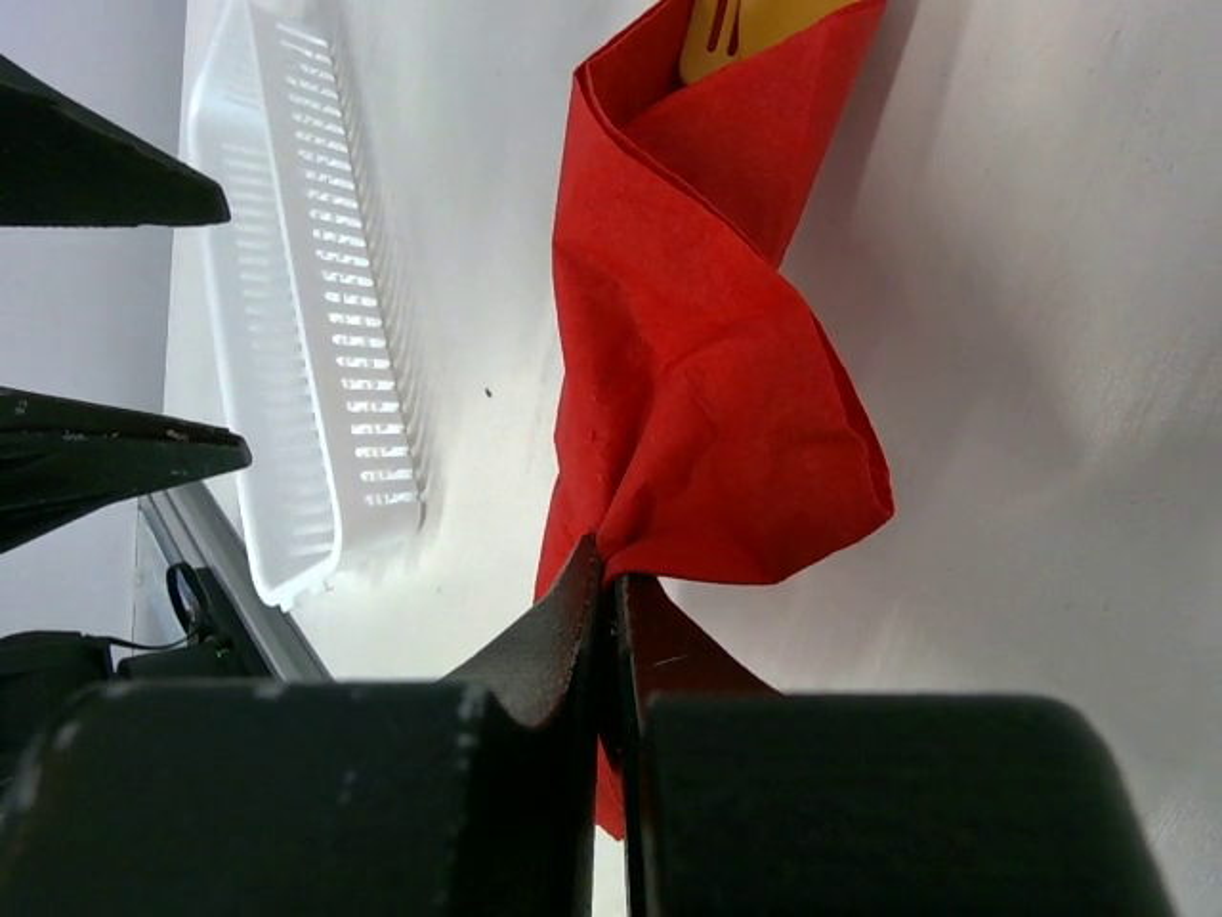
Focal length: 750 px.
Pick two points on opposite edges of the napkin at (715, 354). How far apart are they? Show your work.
True size: about 9.8 cm
Opposite edges: (715, 73), (715, 581)
Apparent size = 581 - 73 = 508 px
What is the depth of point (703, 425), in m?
0.129
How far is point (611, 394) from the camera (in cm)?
14.5
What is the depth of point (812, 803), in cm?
3.2
